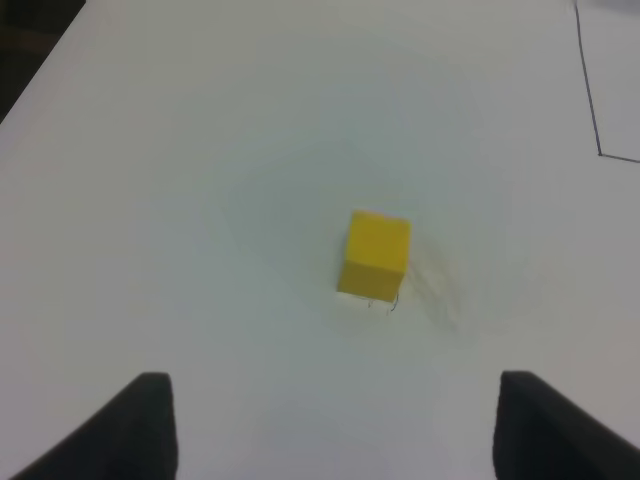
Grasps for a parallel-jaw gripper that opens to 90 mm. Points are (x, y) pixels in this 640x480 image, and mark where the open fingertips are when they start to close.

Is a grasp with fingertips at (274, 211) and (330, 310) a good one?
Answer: No

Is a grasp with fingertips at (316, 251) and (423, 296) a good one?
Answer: Yes

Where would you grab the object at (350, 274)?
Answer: [[325, 253], [415, 275]]

